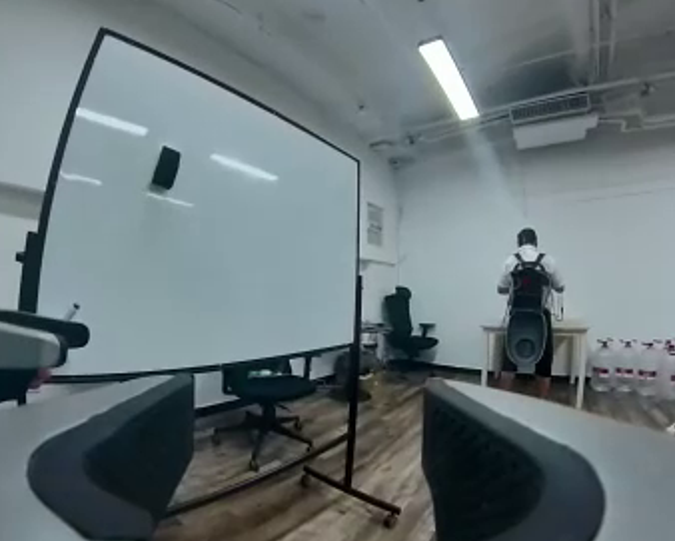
> At what distance from the camera does the spot at column 332, row 18 appear? In meters, please. Leave out the unit.
2.21
> closer one? the office chair at column 266, row 396 / the backpack at column 528, row 304
office chair
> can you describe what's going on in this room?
it's a plain room with white walls, a wood-look floor and a big whiteboard on a wheeled stand. someone wearing a pack on their back stands at a light-coloured table with their back to the camera, and there are large clear bottles on the floor to the right. a couple of black office chairs are around too.
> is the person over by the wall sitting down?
no, they're standing up.
> Depth reading at the spot at column 50, row 236? In meters, please. Leave out the unit.
0.49
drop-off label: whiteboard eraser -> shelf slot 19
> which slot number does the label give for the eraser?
slot 19
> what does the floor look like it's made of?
it looks like wood planks or a wood-style laminate.
